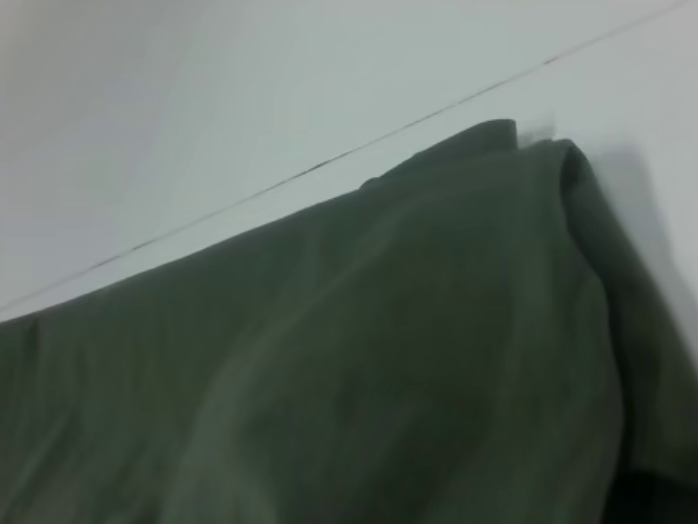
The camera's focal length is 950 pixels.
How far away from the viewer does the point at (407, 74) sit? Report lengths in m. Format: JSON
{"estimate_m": 0.438}
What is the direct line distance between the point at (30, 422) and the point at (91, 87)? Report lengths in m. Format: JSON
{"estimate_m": 0.322}
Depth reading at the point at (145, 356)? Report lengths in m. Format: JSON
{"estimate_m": 0.419}
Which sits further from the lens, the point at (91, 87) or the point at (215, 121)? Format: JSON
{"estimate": "point at (91, 87)"}
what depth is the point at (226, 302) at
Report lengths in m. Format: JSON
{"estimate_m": 0.400}
